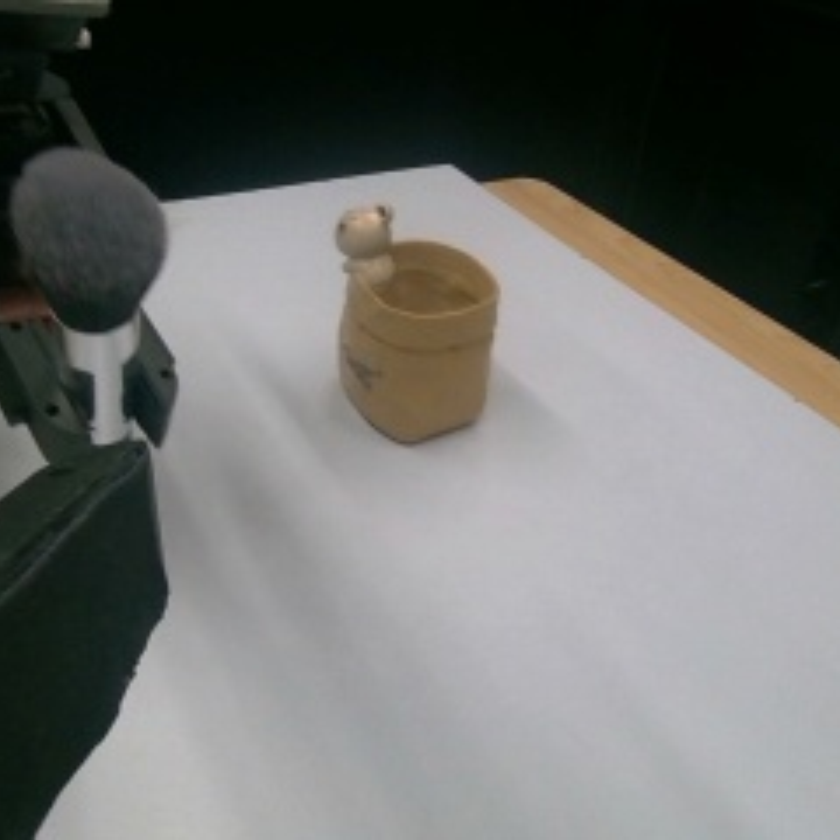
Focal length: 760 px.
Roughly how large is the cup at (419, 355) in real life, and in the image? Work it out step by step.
True size ≈ 10.3 cm
Endpoints: (417, 242), (422, 438)
Size in the image = √((422 - 417)² + (438 - 242)²) = 196 px
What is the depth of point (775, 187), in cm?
146.3
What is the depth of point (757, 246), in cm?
153.9
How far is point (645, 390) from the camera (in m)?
0.446
